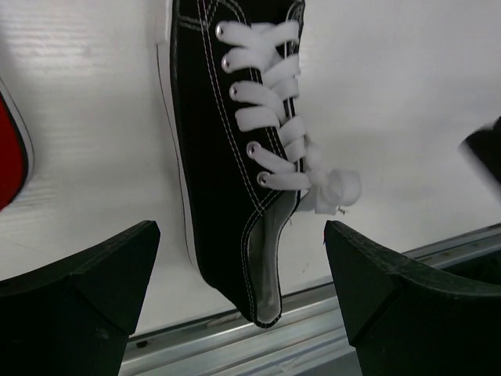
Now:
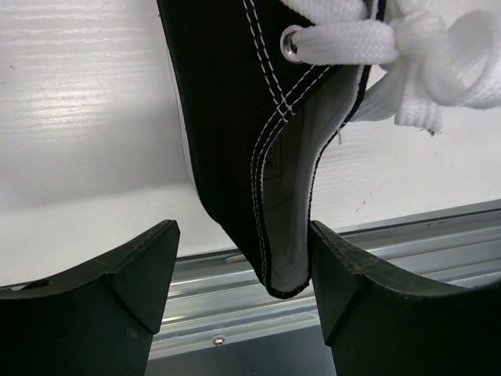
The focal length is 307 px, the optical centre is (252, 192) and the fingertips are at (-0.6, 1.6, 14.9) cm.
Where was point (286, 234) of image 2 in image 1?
[260, 287]
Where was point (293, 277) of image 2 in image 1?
[270, 313]
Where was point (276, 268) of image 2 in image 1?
[259, 308]
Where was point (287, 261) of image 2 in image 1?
[264, 304]
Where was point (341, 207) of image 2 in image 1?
[293, 269]
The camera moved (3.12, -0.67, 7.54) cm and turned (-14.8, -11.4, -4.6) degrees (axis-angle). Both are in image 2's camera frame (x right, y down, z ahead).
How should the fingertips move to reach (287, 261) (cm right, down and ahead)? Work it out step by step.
In image 1: (264, 304)
Lens distortion: small
Corrected for the turn = (264, 304) rotated by (14.8, 11.4, 4.6) degrees = (318, 225)
Parallax in y = 225 - 261 = -36 px
Pixels from centre = 225 - 192 = 33 px
Depth = (focal length · move down - pixels from centre · move ahead) / parallax = (307 · (-0.67) - 33 · 7.54) / (-36) = (-205.69 - 248.82) / (-36) = -454.51 / (-36) = 12.6 cm
Right of the camera = (x - centre x) · depth / focal length = (287 - 252) · 12.6 / 307 = 1.4 cm
Down from the camera = (y - centre y) · depth / focal length = (261 - 192) · 12.6 / 307 = 2.8 cm
Offset = (right, down, depth) - fingertips = (1.4, 2.8, 12.6) - (-0.6, 1.6, 14.9) = (2.0, 1.2, -2.3) cm
Between the fingers? maybe
